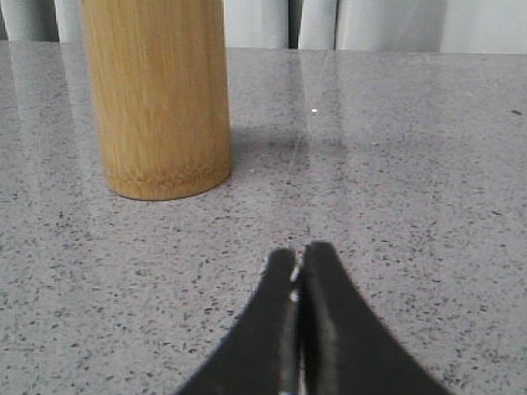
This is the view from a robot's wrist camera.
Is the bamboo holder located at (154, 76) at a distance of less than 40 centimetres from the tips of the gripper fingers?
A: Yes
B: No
A
